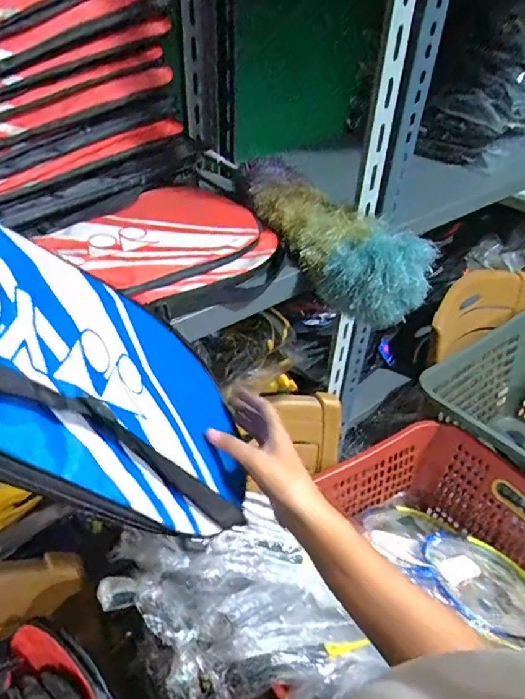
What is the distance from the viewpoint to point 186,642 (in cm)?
52.3

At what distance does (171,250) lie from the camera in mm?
599

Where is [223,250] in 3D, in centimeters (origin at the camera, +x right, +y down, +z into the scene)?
(-4.8, -12.3, 59.6)

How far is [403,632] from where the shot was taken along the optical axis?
0.393 metres

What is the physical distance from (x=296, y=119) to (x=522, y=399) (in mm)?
1082

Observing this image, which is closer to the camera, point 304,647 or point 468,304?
point 304,647

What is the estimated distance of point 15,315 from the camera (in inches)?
11.23

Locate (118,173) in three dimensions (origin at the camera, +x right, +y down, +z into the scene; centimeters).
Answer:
(-21.2, -26.0, 70.3)

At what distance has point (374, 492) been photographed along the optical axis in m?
1.007

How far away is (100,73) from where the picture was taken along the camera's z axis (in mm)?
646

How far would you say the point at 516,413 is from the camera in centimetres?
143.9

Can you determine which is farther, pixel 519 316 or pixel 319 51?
pixel 519 316

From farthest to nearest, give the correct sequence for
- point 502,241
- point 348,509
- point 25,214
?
point 502,241 → point 348,509 → point 25,214

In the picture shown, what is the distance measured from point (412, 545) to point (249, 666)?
1.293 ft

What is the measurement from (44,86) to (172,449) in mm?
491

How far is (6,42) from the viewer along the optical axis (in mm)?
534

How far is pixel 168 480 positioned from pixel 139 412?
2.20 inches

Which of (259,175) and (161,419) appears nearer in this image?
(161,419)

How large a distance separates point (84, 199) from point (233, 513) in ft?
1.609

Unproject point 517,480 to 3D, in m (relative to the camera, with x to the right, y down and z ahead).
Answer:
(0.472, 0.242, 0.882)

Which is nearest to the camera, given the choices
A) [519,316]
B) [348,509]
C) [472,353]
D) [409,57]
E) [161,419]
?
[161,419]

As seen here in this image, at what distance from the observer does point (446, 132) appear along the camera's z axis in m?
1.052

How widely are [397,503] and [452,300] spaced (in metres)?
0.601
